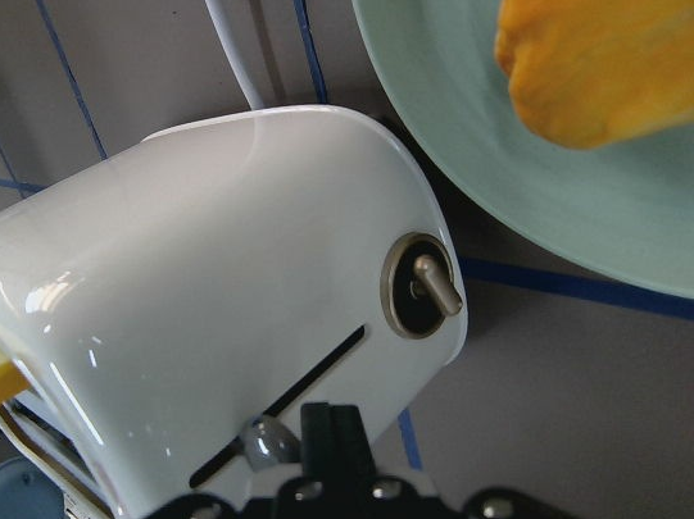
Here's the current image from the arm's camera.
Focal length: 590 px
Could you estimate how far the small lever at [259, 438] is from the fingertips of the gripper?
0.020 metres
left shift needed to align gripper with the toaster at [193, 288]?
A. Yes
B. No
A
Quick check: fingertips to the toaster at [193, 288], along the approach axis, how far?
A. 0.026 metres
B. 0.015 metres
B
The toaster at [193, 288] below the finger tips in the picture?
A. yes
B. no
B
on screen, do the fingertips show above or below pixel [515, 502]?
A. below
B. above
B
